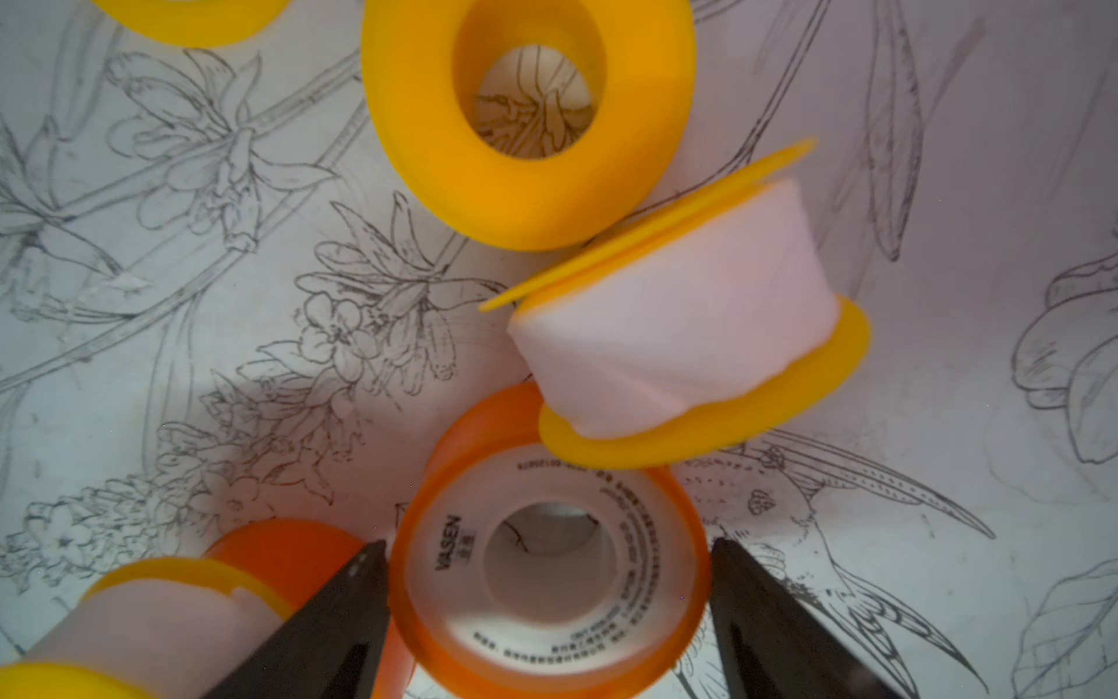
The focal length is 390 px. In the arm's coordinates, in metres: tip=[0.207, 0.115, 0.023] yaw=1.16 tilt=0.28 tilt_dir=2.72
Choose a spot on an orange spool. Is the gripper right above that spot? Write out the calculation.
Orange spool: pixel (636, 574)
Spot straight below the gripper: (551, 527)
Error right in the picture ≈ 0.018 m
Error up in the picture ≈ 0.004 m
Picture right, in the arm's axes = (cos(yaw), sin(yaw)) = (cos(1.16), sin(1.16)) = (0.399, 0.917)
Picture up, in the arm's axes = (-sin(yaw), cos(yaw)) = (-0.917, 0.399)
Move = error right · picture right + error up · picture up = 0.018 · (0.399, 0.917) + 0.004 · (-0.917, 0.399) = (0.004, 0.018) m
Goal = tip + move = (0.207, 0.115) + (0.004, 0.018) = (0.211, 0.133) m
Length of the move = √(0.004² + 0.018²) = 0.018 m
Lined up (within 0.02 m)? 0.018 < 0.02, so yes
